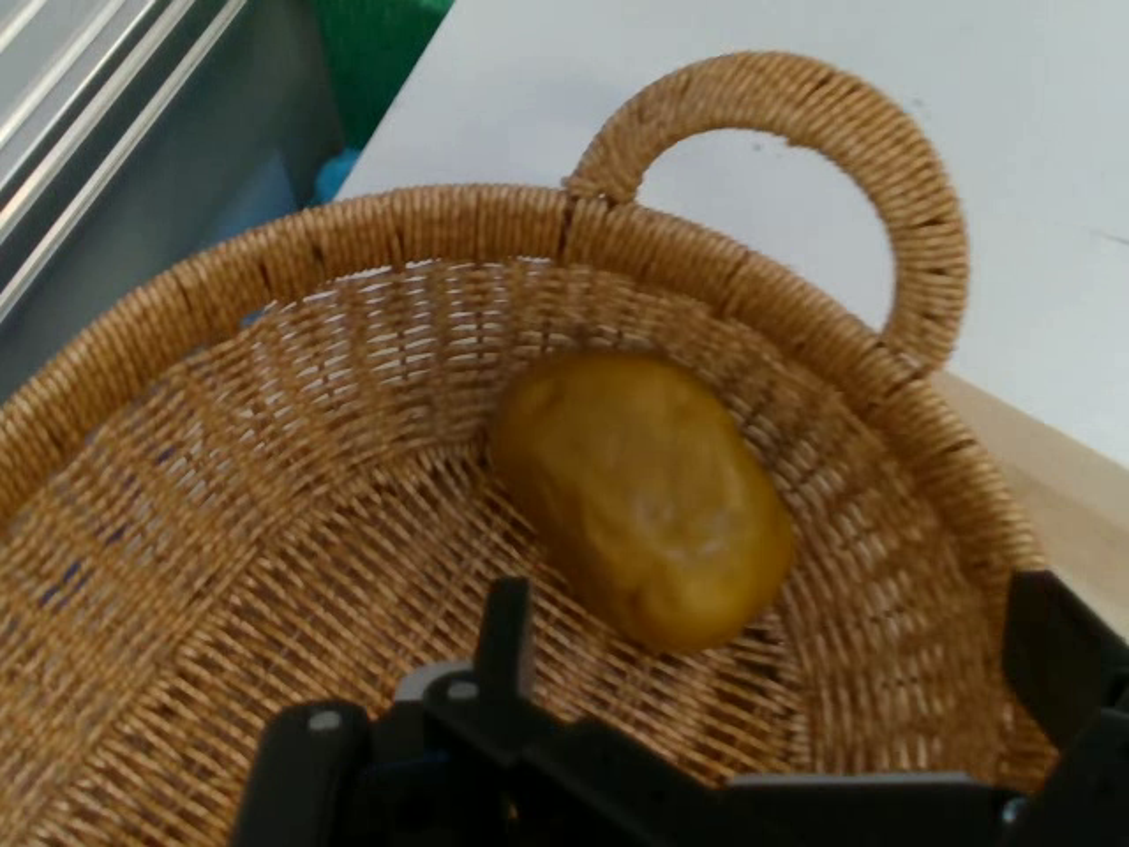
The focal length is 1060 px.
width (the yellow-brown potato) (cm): 6
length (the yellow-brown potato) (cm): 9
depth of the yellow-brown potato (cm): 27
